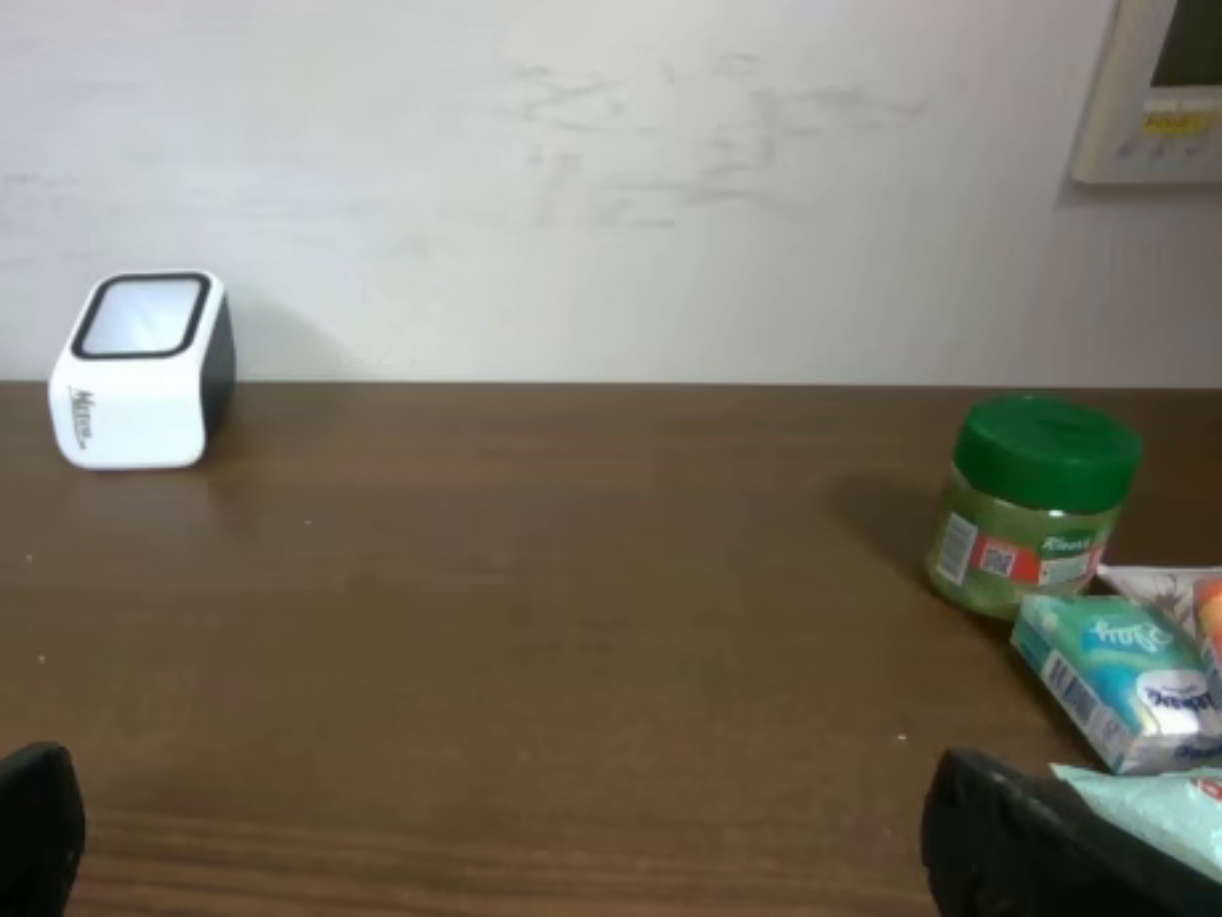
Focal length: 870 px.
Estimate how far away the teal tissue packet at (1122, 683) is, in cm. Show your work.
Physical size ≈ 5.1 cm
Edge pixels: (1076, 721), (1184, 635)
Apparent size = √((1184 - 1076)² + (721 - 635)²) = 138 px
Distance = focal length × physical size / apparent size = 870 × 5.1 / 138 = 32.2 cm
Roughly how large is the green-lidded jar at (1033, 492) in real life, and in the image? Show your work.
Physical size ≈ 9.9 cm
Edge pixels: (993, 614), (1064, 402)
Apparent size = √((1064 - 993)² + (614 - 402)²) = 224 px
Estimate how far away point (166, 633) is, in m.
0.388
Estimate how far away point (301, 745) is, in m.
0.329
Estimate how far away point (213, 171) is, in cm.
57.1
